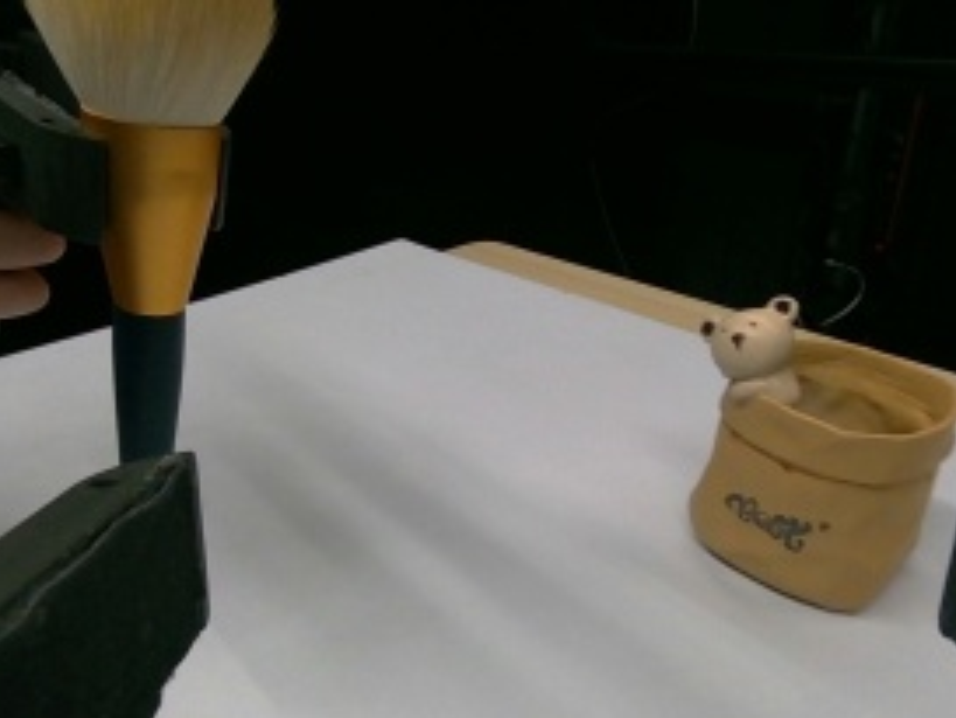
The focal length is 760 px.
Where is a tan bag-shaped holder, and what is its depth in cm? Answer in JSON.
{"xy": [810, 499], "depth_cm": 25.7}
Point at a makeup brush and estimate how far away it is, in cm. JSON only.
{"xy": [159, 57], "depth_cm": 14.9}
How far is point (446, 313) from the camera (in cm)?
53.7
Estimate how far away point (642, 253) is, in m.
1.577
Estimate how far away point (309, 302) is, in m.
0.566
